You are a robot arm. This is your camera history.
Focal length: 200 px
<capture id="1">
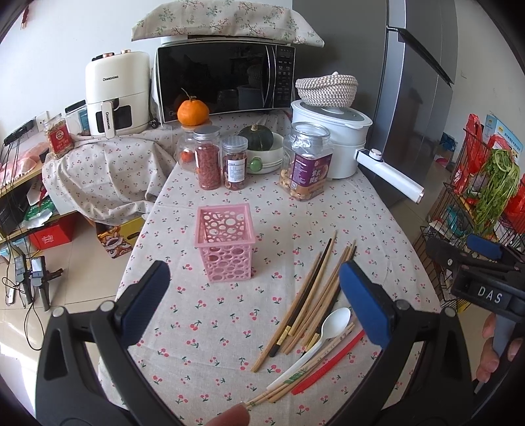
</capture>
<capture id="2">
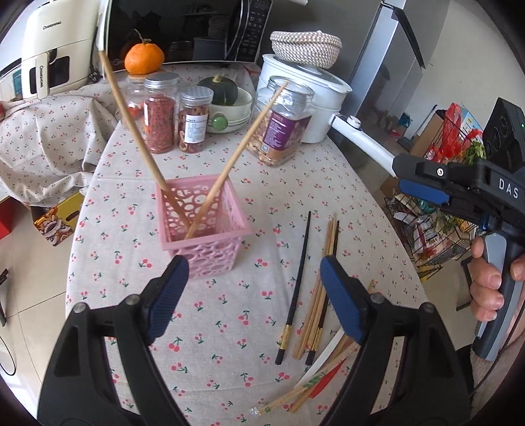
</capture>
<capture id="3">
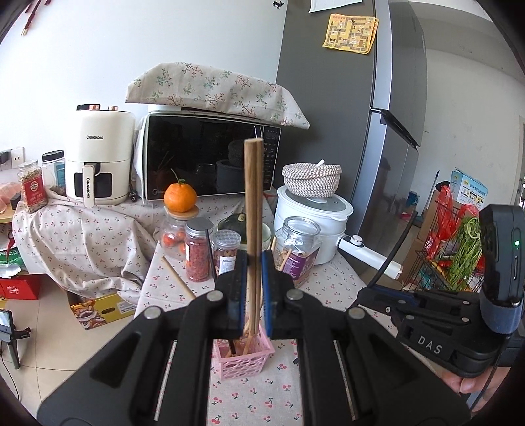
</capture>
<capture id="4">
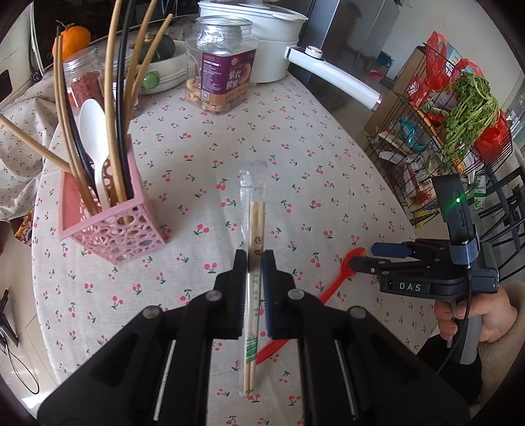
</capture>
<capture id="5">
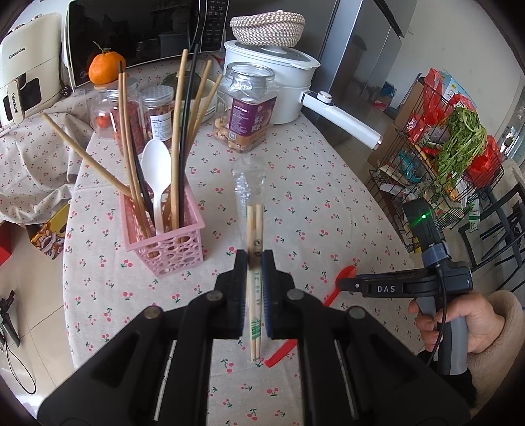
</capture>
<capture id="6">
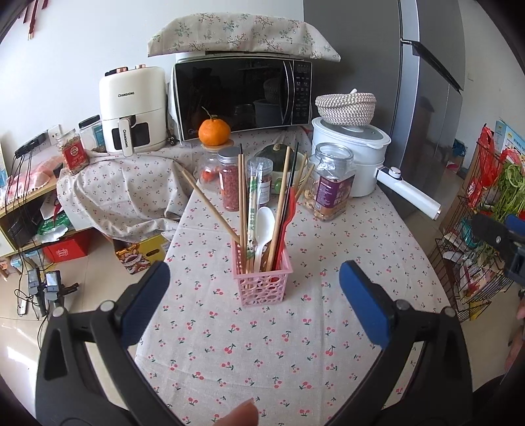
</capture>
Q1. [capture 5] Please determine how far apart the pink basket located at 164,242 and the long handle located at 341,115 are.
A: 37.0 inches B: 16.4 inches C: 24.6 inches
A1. B

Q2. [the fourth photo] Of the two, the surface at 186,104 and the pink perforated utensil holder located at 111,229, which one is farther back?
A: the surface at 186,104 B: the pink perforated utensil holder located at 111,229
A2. A

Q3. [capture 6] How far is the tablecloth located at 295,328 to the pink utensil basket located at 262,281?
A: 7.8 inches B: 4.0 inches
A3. B

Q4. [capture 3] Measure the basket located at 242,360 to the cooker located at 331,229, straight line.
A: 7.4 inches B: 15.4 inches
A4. B

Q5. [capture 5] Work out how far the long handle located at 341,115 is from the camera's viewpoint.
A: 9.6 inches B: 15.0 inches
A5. B

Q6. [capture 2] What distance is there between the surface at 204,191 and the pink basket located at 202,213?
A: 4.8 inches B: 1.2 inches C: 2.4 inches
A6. B

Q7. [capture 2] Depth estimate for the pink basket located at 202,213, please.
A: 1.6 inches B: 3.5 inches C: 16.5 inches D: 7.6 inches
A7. D

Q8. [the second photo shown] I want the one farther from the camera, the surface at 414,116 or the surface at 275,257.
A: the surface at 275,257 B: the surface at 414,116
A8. B

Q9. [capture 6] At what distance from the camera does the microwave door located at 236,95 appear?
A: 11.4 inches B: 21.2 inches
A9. B

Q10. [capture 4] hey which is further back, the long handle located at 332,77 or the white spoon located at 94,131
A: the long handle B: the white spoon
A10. A

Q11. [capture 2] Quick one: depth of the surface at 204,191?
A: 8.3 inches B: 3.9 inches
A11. A

